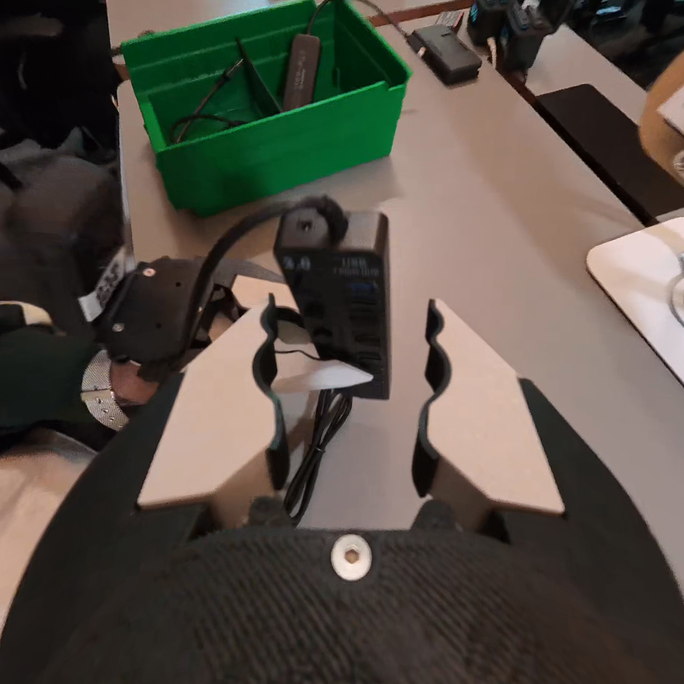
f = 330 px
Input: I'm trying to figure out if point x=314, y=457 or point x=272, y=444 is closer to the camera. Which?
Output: point x=272, y=444
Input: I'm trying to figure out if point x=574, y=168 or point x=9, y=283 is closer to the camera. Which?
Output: point x=9, y=283
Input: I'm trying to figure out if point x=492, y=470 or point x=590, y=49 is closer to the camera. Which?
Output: point x=492, y=470
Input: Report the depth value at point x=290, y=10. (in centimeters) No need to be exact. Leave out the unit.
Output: 41
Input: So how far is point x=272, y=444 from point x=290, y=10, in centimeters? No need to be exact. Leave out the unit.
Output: 57
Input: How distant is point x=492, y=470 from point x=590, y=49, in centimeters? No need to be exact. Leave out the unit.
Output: 78
